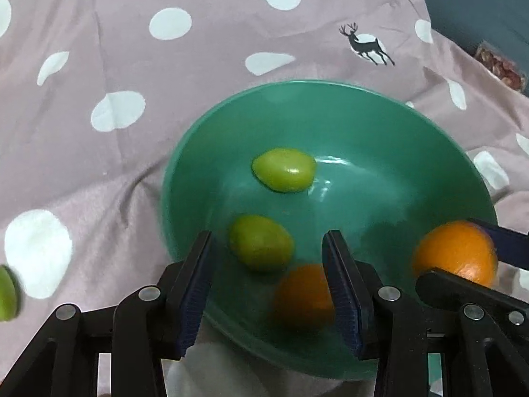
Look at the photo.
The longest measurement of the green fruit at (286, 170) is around 5.0 centimetres.
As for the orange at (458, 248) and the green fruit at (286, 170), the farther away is the green fruit.
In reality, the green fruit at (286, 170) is 3.5 centimetres wide.
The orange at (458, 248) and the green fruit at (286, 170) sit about 14.5 centimetres from each other.
